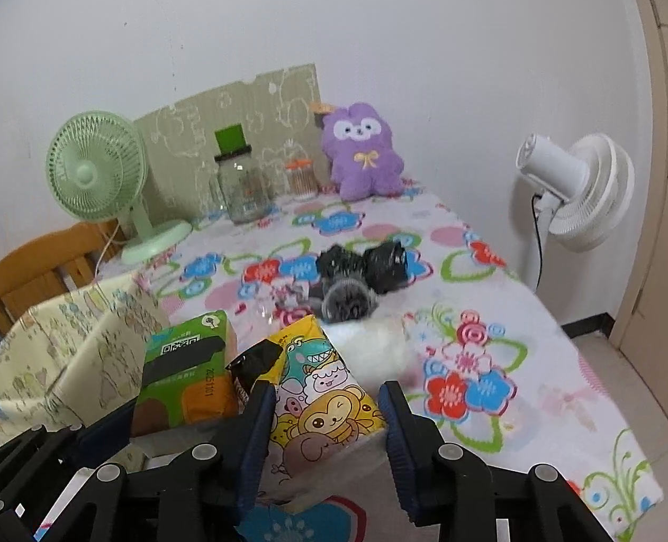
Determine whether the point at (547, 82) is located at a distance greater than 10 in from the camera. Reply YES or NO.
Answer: YES.
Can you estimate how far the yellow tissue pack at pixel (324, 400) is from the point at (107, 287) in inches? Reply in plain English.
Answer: Around 10.2 in.
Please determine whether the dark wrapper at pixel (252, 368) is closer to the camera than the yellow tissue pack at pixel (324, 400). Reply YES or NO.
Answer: NO.
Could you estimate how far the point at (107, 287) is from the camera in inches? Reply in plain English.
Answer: 10.0 in from the camera.
